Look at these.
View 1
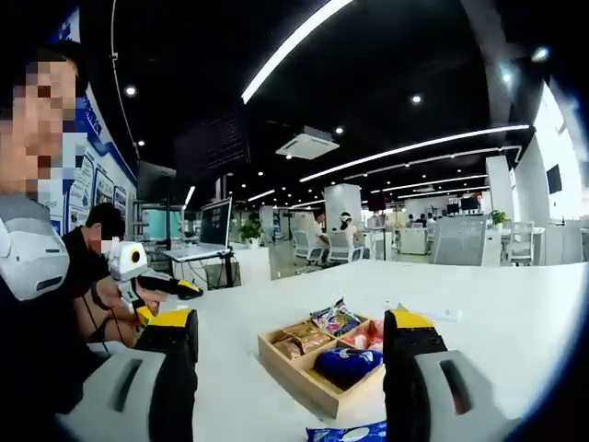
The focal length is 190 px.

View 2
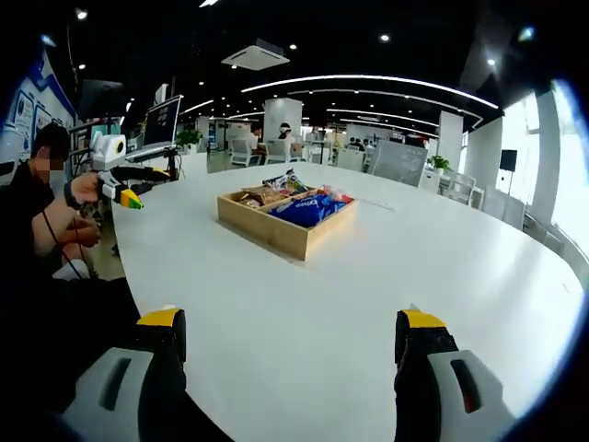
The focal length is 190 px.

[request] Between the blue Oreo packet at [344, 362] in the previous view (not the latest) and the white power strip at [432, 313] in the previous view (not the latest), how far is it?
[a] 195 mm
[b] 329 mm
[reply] [b] 329 mm
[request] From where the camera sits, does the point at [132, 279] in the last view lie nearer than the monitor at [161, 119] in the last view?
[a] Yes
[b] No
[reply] [a] Yes
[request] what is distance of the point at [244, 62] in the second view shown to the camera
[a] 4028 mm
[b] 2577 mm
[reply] [b] 2577 mm
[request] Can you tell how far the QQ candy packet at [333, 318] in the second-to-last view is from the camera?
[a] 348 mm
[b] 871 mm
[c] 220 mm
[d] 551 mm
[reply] [a] 348 mm
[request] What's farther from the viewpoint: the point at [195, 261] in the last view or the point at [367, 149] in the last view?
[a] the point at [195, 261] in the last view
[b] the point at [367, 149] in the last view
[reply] [b] the point at [367, 149] in the last view
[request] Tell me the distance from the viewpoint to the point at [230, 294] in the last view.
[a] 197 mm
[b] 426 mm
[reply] [a] 197 mm
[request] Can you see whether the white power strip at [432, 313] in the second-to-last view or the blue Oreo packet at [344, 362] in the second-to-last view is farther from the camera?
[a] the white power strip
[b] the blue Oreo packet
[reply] [a] the white power strip
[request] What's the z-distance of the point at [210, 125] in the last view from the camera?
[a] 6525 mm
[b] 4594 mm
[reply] [b] 4594 mm
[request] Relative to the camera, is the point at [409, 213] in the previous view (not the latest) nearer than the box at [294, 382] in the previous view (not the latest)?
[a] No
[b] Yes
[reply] [a] No
